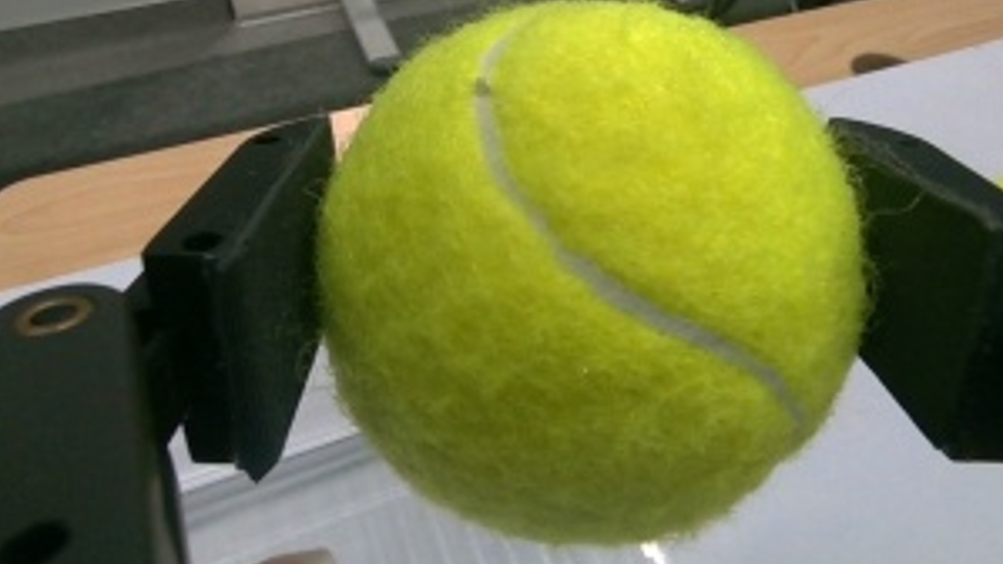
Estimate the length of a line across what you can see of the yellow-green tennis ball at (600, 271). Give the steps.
Actual size ~ 6.6 cm
Edge pixels: (320, 271), (860, 271)
Size in pixels = 860 - 320 = 540 px
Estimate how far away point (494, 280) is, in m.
0.075
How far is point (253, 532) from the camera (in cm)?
24.8
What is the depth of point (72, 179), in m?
0.393
